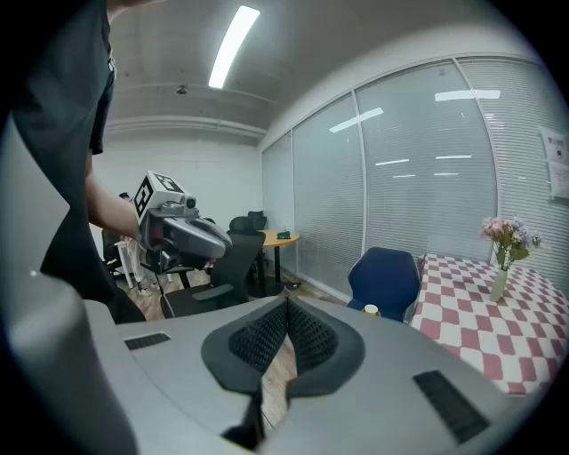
Between the spot at (249,250) and the spot at (217,216), the greater distance from the camera belongs to the spot at (217,216).
Between the spot at (182,142) and the spot at (321,162), the greater distance from the camera belongs to the spot at (182,142).
Between the spot at (204,308) and the spot at (335,272), the greater distance from the camera belongs to the spot at (335,272).
The distance between the lens and the spot at (243,125) is 225 centimetres.
The Euclidean distance from the spot at (182,142) to the spot at (243,125) measures 130 centimetres.
The straight-line distance between the spot at (249,250) and the spot at (217,216) is 194 centimetres.
